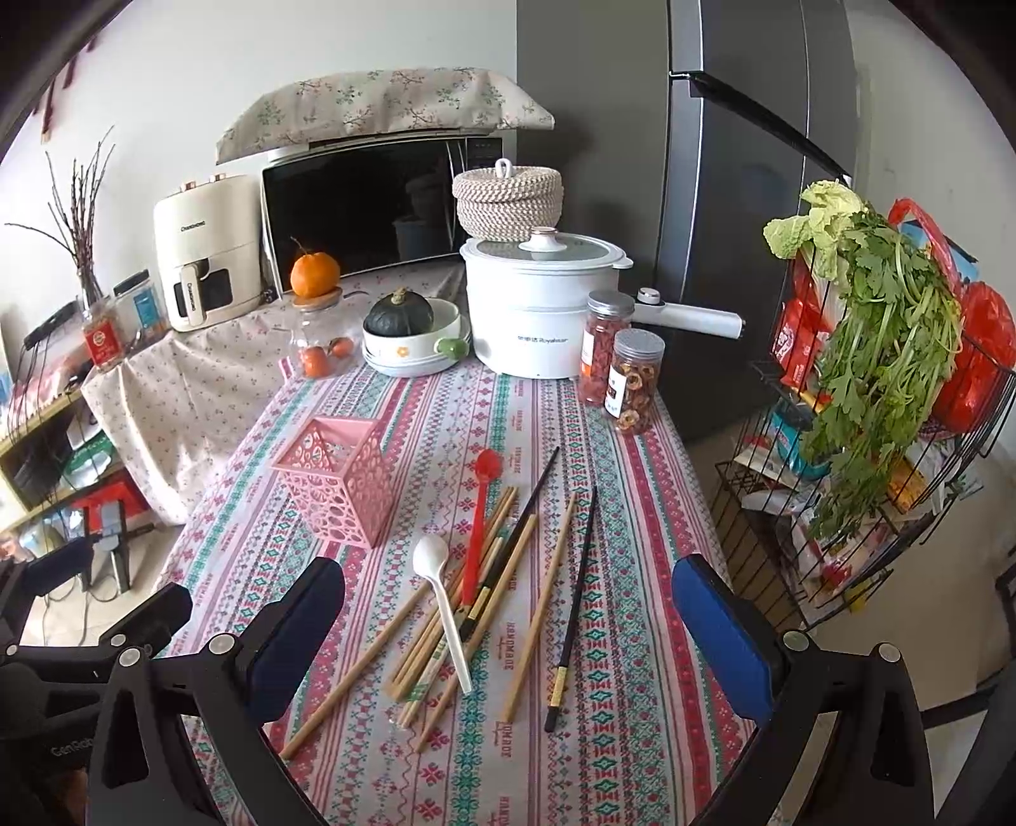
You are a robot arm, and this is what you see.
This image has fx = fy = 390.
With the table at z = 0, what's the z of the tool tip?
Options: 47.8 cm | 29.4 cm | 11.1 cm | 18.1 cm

18.1 cm

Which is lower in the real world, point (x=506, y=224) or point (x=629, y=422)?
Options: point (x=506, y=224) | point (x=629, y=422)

point (x=629, y=422)

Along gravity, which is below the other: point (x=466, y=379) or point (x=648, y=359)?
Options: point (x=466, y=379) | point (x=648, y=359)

point (x=466, y=379)

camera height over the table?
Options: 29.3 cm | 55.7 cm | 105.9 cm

29.3 cm

